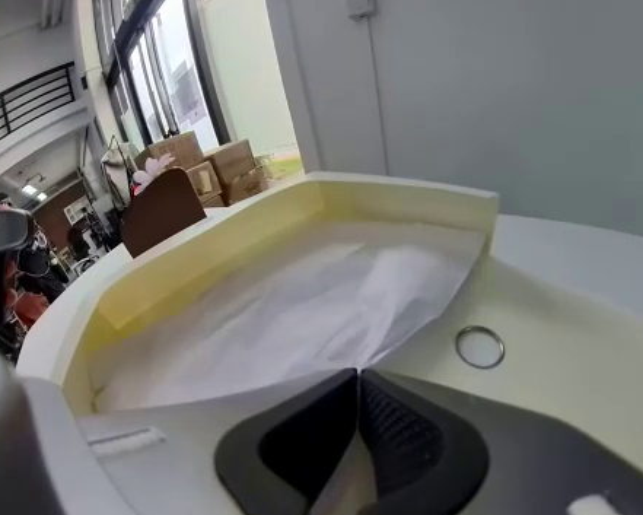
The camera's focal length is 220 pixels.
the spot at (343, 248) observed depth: 7.5 in
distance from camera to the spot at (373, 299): 5.5 in
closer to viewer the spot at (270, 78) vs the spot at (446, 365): The spot at (446, 365)
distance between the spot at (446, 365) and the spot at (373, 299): 2.4 in
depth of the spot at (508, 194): 22.0 in
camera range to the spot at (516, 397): 2.7 in
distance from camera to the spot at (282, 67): 28.5 in
